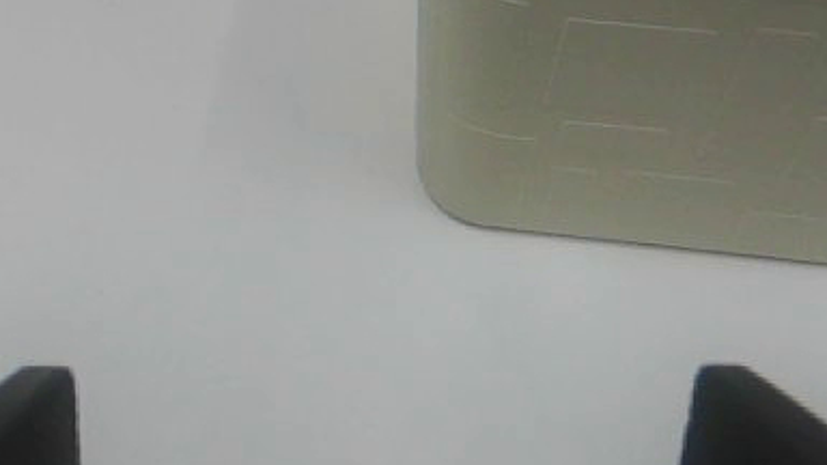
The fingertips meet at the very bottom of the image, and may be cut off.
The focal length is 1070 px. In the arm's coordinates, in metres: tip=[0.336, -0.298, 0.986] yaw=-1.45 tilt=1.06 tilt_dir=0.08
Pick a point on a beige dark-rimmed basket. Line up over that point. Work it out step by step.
Beige dark-rimmed basket: at (724, 115)
Going straight down, the gripper lands: below the image
Gap right in the image ≈ 0.129 m
Gap up in the image ≈ 0.182 m
Image right, in the arm's axes = (cos(yaw), sin(yaw)) = (cos(-1.45), sin(-1.45)) = (0.121, -0.993)
Image up, in the arm's axes = (-sin(yaw), cos(yaw)) = (0.993, 0.121)
Move = gap right · image right + gap up · image up = 0.129 · (0.121, -0.993) + 0.182 · (0.993, 0.121) = (0.196, -0.106) m
Goal = tip + move = (0.336, -0.298) + (0.196, -0.106) = (0.532, -0.404) m
Distance to move = √(0.196² + (-0.106)²) = 0.223 m
Lined up to begin with (within 0.02 m)? 0.223 ≥ 0.02, so no
